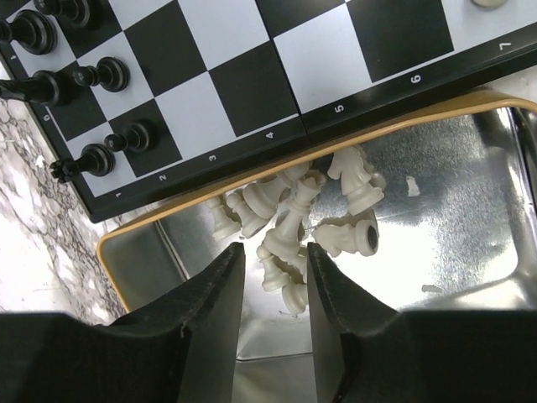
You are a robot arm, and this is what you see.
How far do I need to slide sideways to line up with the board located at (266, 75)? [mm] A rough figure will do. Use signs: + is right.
-4

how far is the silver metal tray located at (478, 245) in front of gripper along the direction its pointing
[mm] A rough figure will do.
12

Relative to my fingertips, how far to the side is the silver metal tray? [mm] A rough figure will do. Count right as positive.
94

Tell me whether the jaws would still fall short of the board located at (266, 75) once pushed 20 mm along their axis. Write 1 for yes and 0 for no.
1

